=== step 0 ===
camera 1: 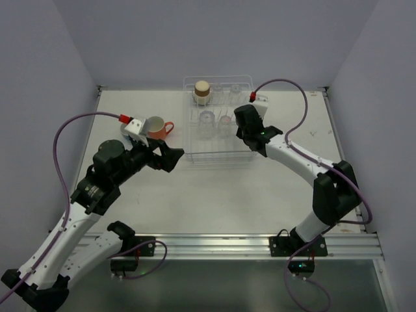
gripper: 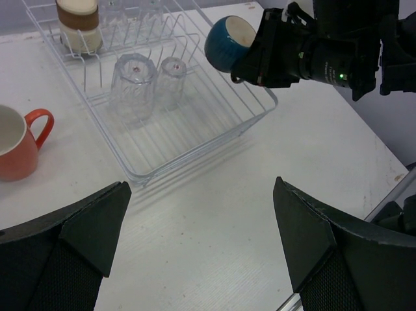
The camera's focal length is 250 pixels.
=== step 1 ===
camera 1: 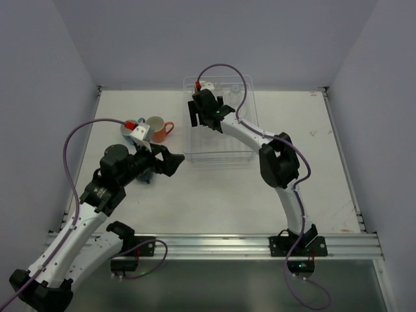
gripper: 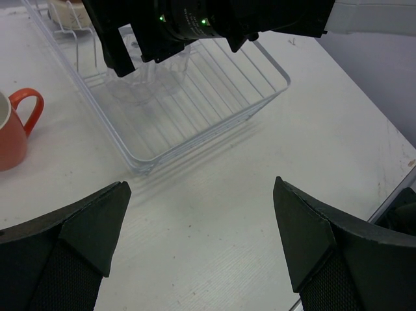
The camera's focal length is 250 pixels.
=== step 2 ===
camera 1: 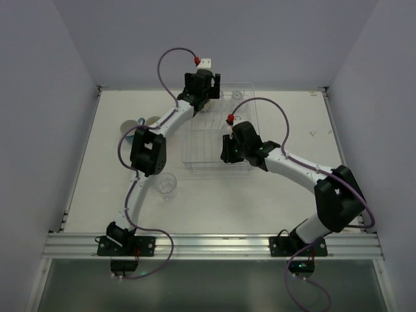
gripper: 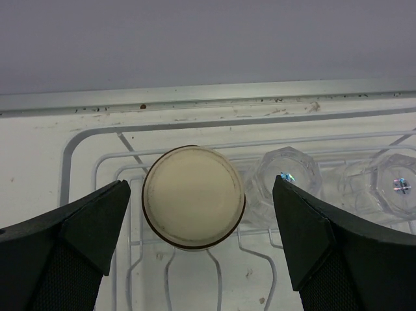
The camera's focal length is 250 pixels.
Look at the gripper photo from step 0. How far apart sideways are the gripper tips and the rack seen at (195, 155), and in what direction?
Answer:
22 mm to the left
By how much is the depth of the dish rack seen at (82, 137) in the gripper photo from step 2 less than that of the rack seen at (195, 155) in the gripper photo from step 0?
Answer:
219 mm
